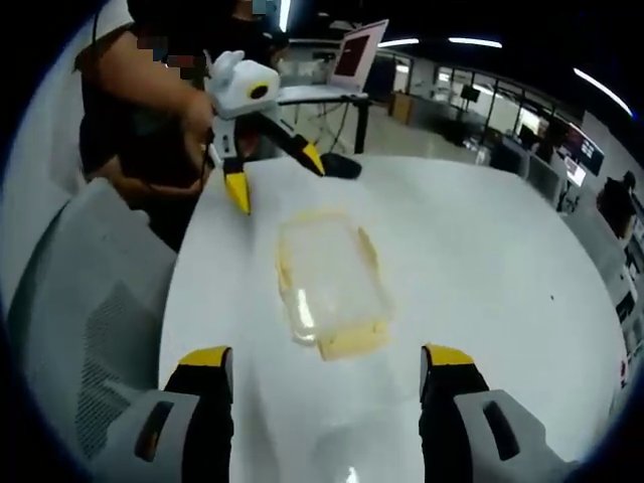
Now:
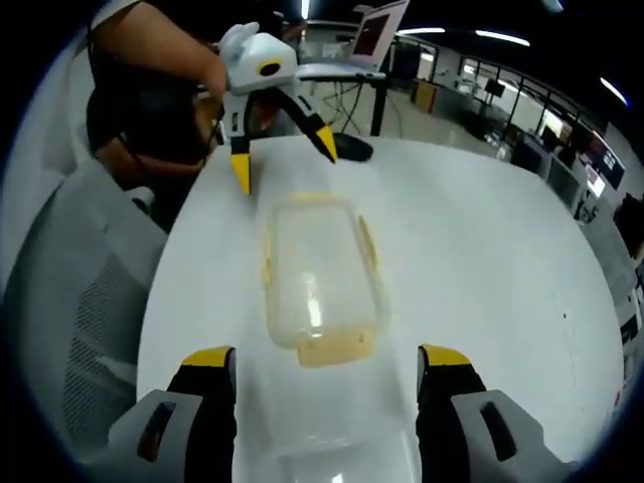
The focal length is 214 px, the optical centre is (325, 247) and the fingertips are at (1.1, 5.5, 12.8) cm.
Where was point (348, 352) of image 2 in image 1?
[365, 342]
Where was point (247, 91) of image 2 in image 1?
[235, 115]
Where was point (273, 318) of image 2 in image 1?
[294, 321]
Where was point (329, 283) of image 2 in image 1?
[338, 287]
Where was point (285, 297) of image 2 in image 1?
[302, 302]
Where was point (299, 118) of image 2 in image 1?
[283, 140]
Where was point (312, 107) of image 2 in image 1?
[294, 128]
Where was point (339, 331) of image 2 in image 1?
[353, 326]
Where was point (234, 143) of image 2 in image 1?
[227, 165]
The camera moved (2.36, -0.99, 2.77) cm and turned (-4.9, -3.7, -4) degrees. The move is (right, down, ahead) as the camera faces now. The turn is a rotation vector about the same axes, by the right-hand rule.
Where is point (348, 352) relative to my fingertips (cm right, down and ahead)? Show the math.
In image 1: (365, 342)
Lens distortion: small
Corrected for the turn = (365, 342) rotated by (4.9, 3.7, 4) degrees = (372, 325)
Parallax in y = 325 − 352 = -27 px
Pixels from centre = 325 − 247 = 78 px
Depth = (focal length × move down − pixels from centre × move ahead) / parallax = (214 × (-0.99) − 78 × 2.77) / (-27) = (-211.86 − 216.06) / (-27) = -427.92 / (-27) = 15.8 cm
Right of the camera ≈ 1.9 cm
Down from the camera ≈ 8.6 cm
From the fingertips = (right, down, depth) − fingertips = (1.9, 8.6, 15.8) − (1.1, 5.5, 12.8) = (0.8, 3.1, 3.0) cm
Would the fingertips close on that exact spot? no
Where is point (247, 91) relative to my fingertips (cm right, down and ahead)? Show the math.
In image 1: (235, 115)
Lens distortion: too large to triangulate
Depth ≈ 18.6 cm
Right of the camera ≈ -9.0 cm
Down from the camera ≈ -18.1 cm
From the fingertips = (right, down, depth) − fingertips = (-9.0, -18.1, 18.6) − (1.1, 5.5, 12.8) = (-10.1, -23.6, 5.8) cm
Would the fingertips close on that exact spot? no
